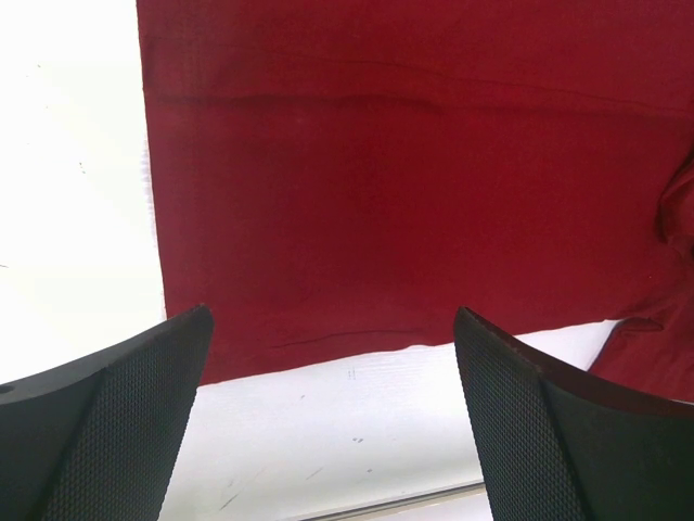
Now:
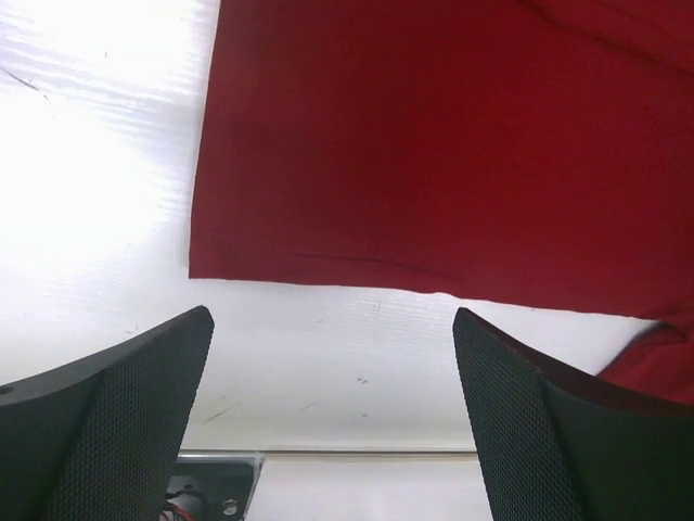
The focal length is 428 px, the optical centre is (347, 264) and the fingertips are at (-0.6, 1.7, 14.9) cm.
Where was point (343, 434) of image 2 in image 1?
[354, 493]
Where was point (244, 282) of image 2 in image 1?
[230, 382]
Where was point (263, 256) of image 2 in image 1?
[241, 356]
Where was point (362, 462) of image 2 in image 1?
[379, 516]
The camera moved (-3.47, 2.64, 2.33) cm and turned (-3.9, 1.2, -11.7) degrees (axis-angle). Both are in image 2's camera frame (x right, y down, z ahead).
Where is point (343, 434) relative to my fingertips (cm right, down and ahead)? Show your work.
Match in image 1: (354, 493)
Lens distortion: small
Corrected for the turn = (354, 493) rotated by (3.9, -1.2, 11.7) degrees = (303, 453)
Disparity in x = 303 - 343 = -40 px
Pixels from centre = 303 - 347 = -44 px
Depth = (focal length × move right - pixels from centre × move ahead) / disparity = (428 × (-3.47) - (-44) × 2.33) / (-40) = (-1485.16 - (-102.52)) / (-40) = -1382.64 / (-40) = 34.6 cm
Right of the camera = (x - centre x) × depth / focal length = (343 - 347) × 34.6 / 428 = -0.3 cm
Down from the camera = (y - centre y) × depth / focal length = (434 - 264) × 34.6 / 428 = 13.7 cm
Offset = (right, down, depth) - fingertips = (-0.3, 13.7, 34.6) - (-0.6, 1.7, 14.9) = (0.3, 12.0, 19.7) cm
Would the fingertips close on that exact spot? no
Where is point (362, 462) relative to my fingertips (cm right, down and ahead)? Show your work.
Match in image 1: (379, 516)
Lens distortion: small
Corrected for the turn = (379, 516) rotated by (3.9, -1.2, 11.7) degrees = (322, 479)
Disparity in x = 322 - 362 = -40 px
Pixels from centre = 322 - 347 = -25 px
Depth = (focal length × move right - pixels from centre × move ahead) / disparity = (428 × (-3.47) - (-25) × 2.33) / (-40) = (-1485.16 - (-58.25)) / (-40) = -1426.91 / (-40) = 35.7 cm
Right of the camera = (x - centre x) × depth / focal length = (362 - 347) × 35.7 / 428 = 1.3 cm
Down from the camera = (y - centre y) × depth / focal length = (462 - 264) × 35.7 / 428 = 16.5 cm
Offset = (right, down, depth) - fingertips = (1.3, 16.5, 35.7) - (-0.6, 1.7, 14.9) = (1.9, 14.8, 20.8) cm
Would the fingertips close on that exact spot? no
